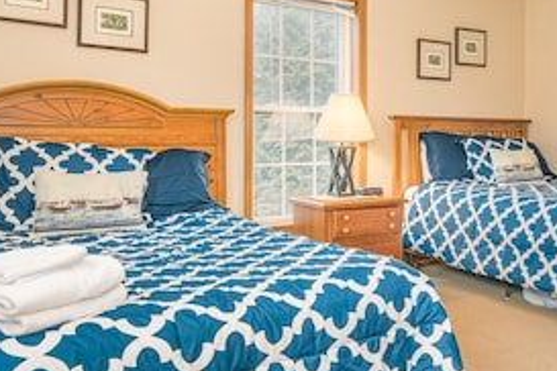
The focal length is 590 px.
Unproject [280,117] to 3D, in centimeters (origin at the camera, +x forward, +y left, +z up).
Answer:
(406, -4, 48)

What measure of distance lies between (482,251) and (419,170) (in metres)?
1.08

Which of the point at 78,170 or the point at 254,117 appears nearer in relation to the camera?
the point at 78,170

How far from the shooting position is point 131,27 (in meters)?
3.53

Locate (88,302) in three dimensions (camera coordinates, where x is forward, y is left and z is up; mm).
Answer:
(1611, 445, -277)

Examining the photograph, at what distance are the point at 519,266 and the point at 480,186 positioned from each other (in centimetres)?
77

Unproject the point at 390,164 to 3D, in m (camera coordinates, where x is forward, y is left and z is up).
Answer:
(4.40, -0.87, 0.17)

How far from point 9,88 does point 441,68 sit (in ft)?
9.79

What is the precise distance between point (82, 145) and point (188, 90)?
2.78 ft

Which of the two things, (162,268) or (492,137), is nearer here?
(162,268)

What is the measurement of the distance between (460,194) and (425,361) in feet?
6.90

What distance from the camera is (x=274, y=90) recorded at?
13.2 ft

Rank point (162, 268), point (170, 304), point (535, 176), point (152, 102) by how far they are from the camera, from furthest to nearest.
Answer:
point (535, 176) → point (152, 102) → point (162, 268) → point (170, 304)

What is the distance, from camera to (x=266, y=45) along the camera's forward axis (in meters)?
3.98

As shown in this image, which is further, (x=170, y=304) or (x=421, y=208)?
(x=421, y=208)

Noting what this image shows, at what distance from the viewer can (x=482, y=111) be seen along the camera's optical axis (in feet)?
15.8

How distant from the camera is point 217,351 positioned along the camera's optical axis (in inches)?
63.2

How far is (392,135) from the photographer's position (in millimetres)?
4396

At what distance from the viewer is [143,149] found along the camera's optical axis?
317 centimetres

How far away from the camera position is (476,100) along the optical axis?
4785 mm

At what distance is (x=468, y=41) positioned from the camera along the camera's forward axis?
467cm

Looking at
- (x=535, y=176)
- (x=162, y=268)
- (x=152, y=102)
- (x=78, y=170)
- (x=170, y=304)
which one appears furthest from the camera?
(x=535, y=176)

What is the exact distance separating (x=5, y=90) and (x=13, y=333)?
2026 mm
